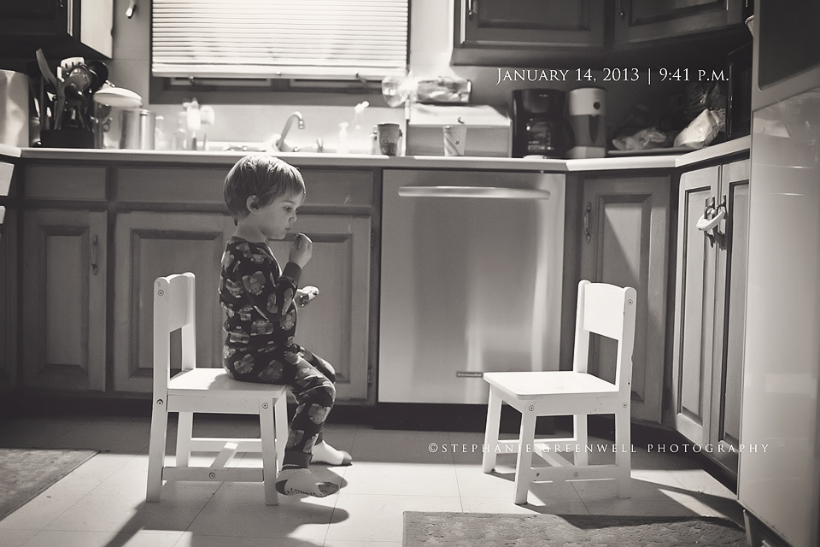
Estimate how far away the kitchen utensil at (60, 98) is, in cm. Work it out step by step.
Endpoints: (61, 67), (59, 129)
Real size ≈ 22.4 cm
Size in pixels = sqrt((61 - 59)^2 + (129 - 67)^2) = 62 px
Focal length ≈ 730 px
Distance from the camera = focal length * real size / size in pixels = 730 * 22.4 / 62 = 263.7 cm
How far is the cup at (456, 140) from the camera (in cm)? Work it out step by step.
Endpoints: (454, 124), (454, 156)
Real size ≈ 11.2 cm
Size in pixels = 156 - 124 = 32 px
Distance from the camera = focal length * real size / size in pixels = 730 * 11.2 / 32 = 255.5 cm
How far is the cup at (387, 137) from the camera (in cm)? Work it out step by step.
Endpoints: (389, 122), (389, 156)
Real size ≈ 11.5 cm
Size in pixels = 156 - 122 = 34 px
Distance from the camera = focal length * real size / size in pixels = 730 * 11.5 / 34 = 246.9 cm
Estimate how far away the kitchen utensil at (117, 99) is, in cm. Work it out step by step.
Endpoints: (94, 93), (142, 103)
Real size ≈ 17.8 cm
Size in pixels = sqrt((142 - 94)^2 + (103 - 93)^2) = 49 px
Distance from the camera = focal length * real size / size in pixels = 730 * 17.8 / 49 = 265.2 cm
